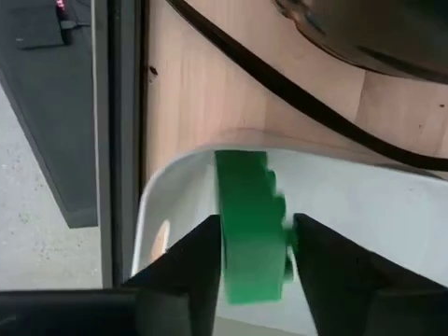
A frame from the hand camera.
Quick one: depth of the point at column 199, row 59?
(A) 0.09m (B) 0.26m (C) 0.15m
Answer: (C) 0.15m
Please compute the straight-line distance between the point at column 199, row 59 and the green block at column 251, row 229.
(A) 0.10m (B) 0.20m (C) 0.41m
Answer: (A) 0.10m
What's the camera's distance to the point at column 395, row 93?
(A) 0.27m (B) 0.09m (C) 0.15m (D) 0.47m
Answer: (C) 0.15m
